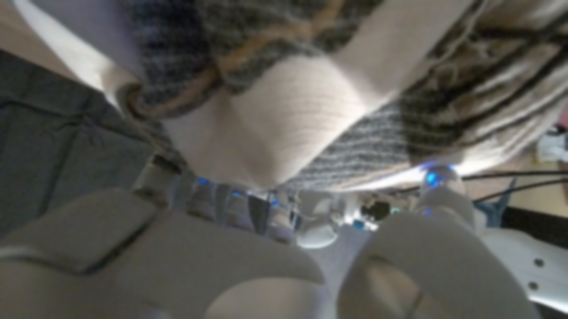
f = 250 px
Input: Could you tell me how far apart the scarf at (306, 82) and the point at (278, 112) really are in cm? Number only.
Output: 1.3
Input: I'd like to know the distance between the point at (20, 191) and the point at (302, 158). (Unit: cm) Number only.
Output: 73.7
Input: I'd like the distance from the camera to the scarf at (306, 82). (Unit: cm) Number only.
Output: 7.8
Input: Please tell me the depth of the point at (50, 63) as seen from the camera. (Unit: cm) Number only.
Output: 45.3
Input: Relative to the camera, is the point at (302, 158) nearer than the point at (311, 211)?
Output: yes
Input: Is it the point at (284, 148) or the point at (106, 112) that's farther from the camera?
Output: point at (106, 112)
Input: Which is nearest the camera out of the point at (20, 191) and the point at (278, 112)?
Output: point at (278, 112)
